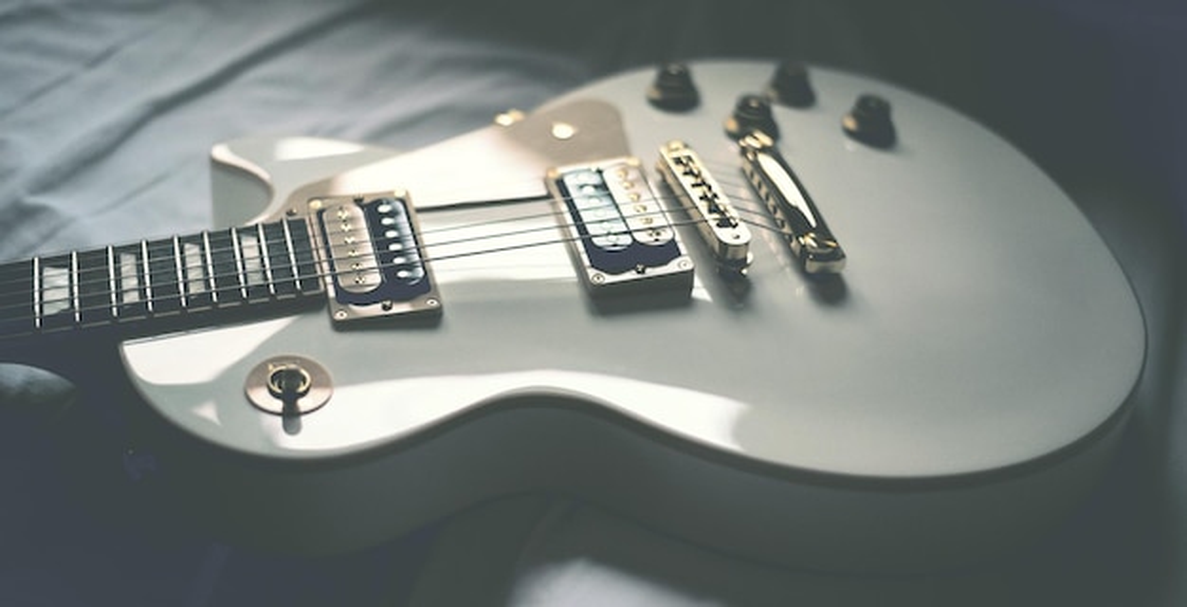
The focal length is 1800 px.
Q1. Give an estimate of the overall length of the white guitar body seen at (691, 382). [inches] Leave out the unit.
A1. 17.2

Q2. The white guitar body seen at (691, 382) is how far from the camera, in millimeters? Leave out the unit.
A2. 773

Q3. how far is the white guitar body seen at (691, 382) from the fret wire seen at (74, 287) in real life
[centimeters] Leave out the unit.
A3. 26.4

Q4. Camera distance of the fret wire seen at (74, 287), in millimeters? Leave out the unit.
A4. 761

